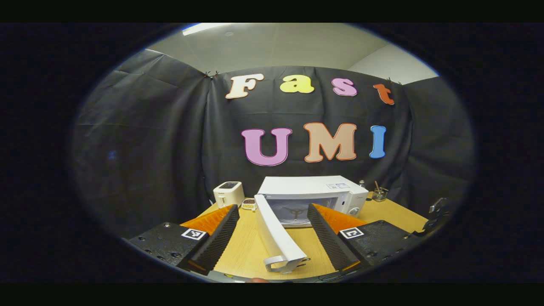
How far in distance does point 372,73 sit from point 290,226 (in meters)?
1.51

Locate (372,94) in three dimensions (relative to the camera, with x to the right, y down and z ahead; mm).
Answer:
(726, -511, 697)

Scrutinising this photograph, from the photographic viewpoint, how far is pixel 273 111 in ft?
2.56

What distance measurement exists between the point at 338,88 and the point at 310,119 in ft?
1.10

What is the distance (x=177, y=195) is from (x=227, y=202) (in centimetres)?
34.3

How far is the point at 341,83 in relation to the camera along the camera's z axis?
27.82 inches

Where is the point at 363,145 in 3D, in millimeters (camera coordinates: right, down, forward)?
(581, -79, 739)

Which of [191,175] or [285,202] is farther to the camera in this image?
[191,175]

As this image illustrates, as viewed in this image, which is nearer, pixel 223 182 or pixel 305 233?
pixel 305 233

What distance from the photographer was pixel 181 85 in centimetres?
58.8

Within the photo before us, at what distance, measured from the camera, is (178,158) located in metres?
0.66

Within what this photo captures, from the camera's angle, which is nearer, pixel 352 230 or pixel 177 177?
pixel 352 230

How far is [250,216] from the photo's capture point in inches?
25.34

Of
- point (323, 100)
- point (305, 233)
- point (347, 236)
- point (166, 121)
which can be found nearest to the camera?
point (347, 236)

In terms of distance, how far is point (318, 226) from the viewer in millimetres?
104

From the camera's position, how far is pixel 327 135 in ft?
2.50

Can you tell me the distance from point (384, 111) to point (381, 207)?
75.7 centimetres

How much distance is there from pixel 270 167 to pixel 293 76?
0.69 metres

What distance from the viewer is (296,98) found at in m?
0.77

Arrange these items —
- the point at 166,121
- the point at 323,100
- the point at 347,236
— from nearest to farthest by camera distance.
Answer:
the point at 347,236
the point at 166,121
the point at 323,100

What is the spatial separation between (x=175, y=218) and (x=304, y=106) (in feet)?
3.71

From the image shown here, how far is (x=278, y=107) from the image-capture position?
0.78m

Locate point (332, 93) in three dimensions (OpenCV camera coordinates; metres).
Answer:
(0.374, -0.450, 0.723)
